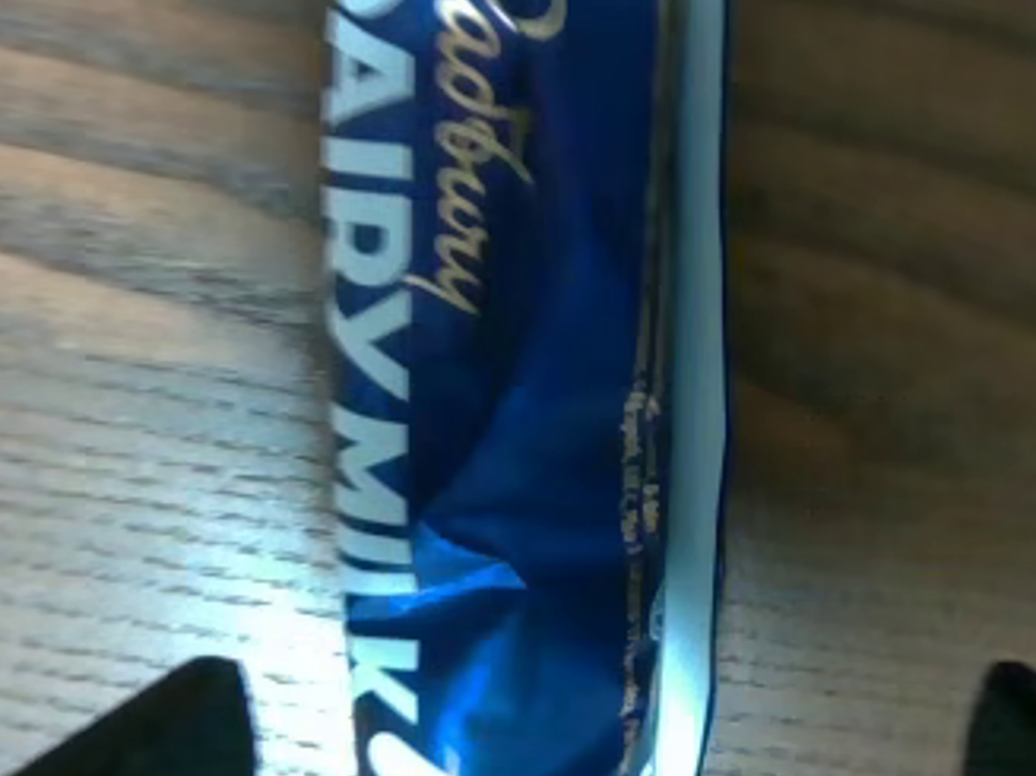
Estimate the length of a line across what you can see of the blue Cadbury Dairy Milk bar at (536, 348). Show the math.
Actual size ≈ 3.8 cm
Opposite edges: (334, 348), (723, 348)
Size in the image = 723 - 334 = 389 px
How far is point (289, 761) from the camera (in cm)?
12.5
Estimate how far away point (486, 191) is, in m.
0.085
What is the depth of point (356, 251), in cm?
8.7
